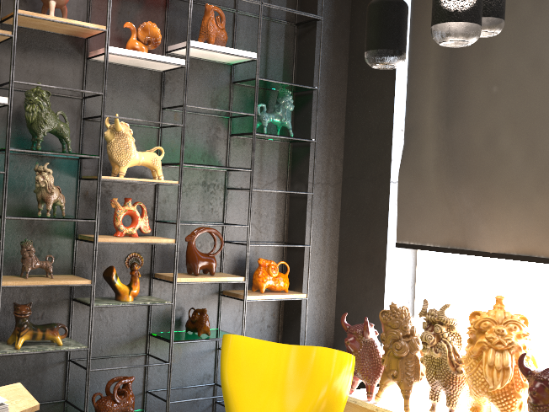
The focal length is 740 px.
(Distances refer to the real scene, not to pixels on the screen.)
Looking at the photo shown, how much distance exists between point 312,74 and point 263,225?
104 centimetres

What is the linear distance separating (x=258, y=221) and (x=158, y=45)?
4.40 ft

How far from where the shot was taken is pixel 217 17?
14.3ft

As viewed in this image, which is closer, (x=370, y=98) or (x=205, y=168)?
(x=205, y=168)

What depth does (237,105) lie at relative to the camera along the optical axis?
474 cm

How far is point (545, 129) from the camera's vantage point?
12.8ft

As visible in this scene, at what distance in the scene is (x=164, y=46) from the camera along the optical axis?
4382 millimetres

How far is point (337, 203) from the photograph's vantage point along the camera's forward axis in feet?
16.6

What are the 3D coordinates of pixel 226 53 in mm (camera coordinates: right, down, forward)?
(-280, -895, 4345)

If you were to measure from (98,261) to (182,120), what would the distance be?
3.06 feet

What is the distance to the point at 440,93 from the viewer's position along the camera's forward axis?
4.46 m

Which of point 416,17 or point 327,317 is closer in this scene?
point 416,17

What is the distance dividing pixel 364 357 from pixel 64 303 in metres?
1.65

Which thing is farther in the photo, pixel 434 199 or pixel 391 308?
pixel 434 199

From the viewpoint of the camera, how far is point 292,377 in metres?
3.46

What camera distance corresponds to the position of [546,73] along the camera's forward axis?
12.8 feet

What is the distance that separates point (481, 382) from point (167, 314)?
6.29ft

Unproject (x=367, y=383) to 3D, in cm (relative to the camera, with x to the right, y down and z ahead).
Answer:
(48, 92, 394)

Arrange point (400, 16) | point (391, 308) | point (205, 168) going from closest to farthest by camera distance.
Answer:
point (400, 16) → point (391, 308) → point (205, 168)

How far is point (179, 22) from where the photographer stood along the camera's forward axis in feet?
14.6

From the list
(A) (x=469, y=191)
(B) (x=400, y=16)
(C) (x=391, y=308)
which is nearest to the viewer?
(B) (x=400, y=16)

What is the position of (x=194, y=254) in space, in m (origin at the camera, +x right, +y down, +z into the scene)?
(-0.47, 0.29, 4.36)

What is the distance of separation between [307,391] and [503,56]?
6.87 ft
